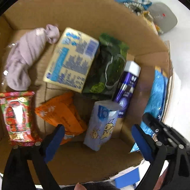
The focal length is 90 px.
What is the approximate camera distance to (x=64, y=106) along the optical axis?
5.46 inches

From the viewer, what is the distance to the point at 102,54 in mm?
141

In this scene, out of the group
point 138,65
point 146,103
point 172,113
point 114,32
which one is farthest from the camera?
point 172,113

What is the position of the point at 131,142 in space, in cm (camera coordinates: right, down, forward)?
(9.4, 12.2, 19.3)

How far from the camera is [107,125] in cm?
16.5

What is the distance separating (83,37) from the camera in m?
0.120

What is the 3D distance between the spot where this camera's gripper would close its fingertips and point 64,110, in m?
0.056

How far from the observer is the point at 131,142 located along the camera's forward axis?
193 millimetres

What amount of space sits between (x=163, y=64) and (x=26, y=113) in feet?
0.909

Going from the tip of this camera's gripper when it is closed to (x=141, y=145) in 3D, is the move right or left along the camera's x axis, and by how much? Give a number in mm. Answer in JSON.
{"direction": "right", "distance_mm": 46}

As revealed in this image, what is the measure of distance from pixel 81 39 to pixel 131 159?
243mm

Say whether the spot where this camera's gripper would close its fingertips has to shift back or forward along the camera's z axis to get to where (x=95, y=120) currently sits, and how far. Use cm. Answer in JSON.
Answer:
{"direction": "forward", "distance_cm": 3.5}

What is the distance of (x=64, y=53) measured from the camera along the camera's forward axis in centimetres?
11.5

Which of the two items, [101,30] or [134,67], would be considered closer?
[101,30]

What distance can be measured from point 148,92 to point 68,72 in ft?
0.553

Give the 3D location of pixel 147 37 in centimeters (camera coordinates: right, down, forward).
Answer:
(9.4, -10.8, 11.9)

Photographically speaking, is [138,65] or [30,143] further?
[138,65]

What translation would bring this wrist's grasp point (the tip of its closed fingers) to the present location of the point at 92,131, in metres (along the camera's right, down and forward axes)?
(-0.009, 0.029, 0.036)

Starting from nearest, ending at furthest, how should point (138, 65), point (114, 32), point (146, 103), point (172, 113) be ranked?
point (114, 32)
point (146, 103)
point (138, 65)
point (172, 113)

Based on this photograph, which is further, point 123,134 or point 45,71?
point 123,134

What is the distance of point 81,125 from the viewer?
0.488 feet

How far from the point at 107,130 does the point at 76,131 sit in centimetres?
6.6

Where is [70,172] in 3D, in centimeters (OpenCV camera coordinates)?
(-3.9, 12.0, 9.6)

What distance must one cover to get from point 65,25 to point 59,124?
163 mm

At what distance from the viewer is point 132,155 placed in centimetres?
15.4

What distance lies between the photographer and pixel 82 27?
0.418 feet

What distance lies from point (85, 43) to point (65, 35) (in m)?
0.035
